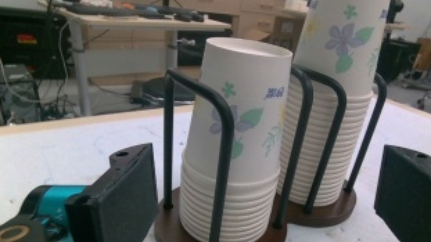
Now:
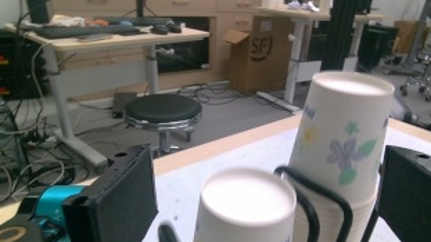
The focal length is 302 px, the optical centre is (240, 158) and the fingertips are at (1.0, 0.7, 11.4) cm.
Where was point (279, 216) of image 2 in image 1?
[276, 55]
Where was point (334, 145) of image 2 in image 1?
[333, 31]
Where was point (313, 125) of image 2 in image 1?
[315, 14]
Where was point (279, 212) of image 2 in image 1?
[276, 54]
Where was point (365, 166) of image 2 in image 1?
[361, 55]
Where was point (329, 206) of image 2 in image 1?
[325, 96]
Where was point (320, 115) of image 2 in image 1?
[322, 3]
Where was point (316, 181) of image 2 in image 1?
[316, 70]
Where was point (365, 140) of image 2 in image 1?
[362, 27]
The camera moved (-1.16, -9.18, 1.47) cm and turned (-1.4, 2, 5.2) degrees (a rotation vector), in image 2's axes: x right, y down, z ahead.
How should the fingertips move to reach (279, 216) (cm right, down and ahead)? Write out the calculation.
In image 1: (276, 55)
Lens distortion: small
With the camera's turn undone = (276, 55) rotated by (1.4, -2, -5.2) degrees = (256, 45)
Disparity in y = 45 - 216 = -171 px
Pixels from centre = 45 - 158 = -113 px
Depth = (focal length * move down - pixels from centre * move ahead) / disparity = (302 * (-9.18) - (-113) * 1.47) / (-171) = (-2772.36 - (-166.11)) / (-171) = -2606.25 / (-171) = 15.2 cm
Right of the camera = (x - centre x) * depth / focal length = (279 - 240) * 15.2 / 302 = 2.0 cm
Down from the camera = (y - centre y) * depth / focal length = (216 - 158) * 15.2 / 302 = 2.9 cm
Offset = (right, down, depth) - fingertips = (2.0, 2.9, 15.2) - (1.0, 0.7, 11.4) = (1.0, 2.2, 3.8) cm
Would the fingertips close on that exact spot? no
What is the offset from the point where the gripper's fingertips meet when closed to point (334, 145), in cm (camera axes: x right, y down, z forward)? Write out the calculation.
In image 1: (333, 31)
Lens distortion: small
With the camera's turn undone = (333, 31) rotated by (1.4, -2, -5.2) degrees = (310, 16)
Disparity in y = 16 - 145 = -129 px
Pixels from centre = 16 - 158 = -142 px
Depth = (focal length * move down - pixels from centre * move ahead) / disparity = (302 * (-9.18) - (-142) * 1.47) / (-129) = (-2772.36 - (-208.74)) / (-129) = -2563.62 / (-129) = 19.9 cm
Right of the camera = (x - centre x) * depth / focal length = (334 - 240) * 19.9 / 302 = 6.2 cm
Down from the camera = (y - centre y) * depth / focal length = (145 - 158) * 19.9 / 302 = -0.9 cm
Offset = (right, down, depth) - fingertips = (6.2, -0.9, 19.9) - (1.0, 0.7, 11.4) = (5.2, -1.6, 8.5) cm
Would the fingertips close on that exact spot? no
